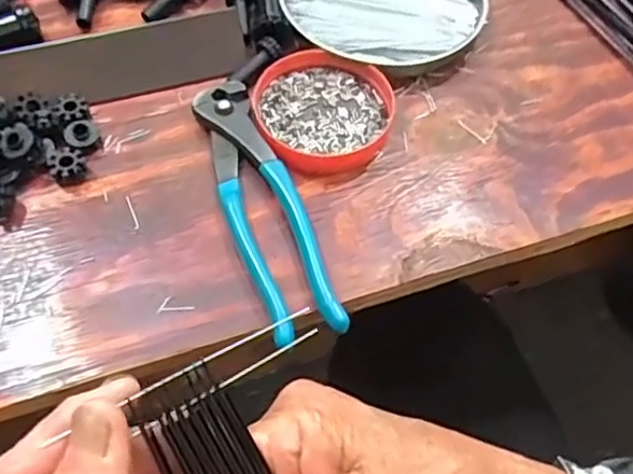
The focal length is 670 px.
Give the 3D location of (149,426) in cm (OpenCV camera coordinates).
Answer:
(-5.6, 6.3, 22.3)

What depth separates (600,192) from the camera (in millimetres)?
379

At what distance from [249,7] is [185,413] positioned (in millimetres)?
294

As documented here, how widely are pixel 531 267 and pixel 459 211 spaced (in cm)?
88.2

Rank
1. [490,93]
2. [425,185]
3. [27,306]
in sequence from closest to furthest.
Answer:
[27,306]
[425,185]
[490,93]

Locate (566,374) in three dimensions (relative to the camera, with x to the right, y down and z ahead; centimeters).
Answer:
(43.9, 24.1, 117.8)

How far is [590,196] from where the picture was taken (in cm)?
37.8

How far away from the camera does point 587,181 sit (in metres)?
0.382

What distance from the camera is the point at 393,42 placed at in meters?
0.425

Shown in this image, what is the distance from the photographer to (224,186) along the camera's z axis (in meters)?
0.361

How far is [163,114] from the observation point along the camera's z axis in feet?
1.299

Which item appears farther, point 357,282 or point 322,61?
point 322,61

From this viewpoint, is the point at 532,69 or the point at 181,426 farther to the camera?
the point at 532,69

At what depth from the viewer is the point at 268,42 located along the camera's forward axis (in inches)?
16.04

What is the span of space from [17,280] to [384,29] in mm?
267

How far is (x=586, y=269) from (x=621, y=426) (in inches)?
10.63

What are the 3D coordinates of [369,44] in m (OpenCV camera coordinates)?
(0.034, -0.121, 0.422)

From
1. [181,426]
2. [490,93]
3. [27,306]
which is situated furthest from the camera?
[490,93]

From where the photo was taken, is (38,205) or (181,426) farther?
(38,205)

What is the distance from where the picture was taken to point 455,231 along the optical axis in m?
0.364

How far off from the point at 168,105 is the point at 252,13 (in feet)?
0.290

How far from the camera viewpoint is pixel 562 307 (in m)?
1.202

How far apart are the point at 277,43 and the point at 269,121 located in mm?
55
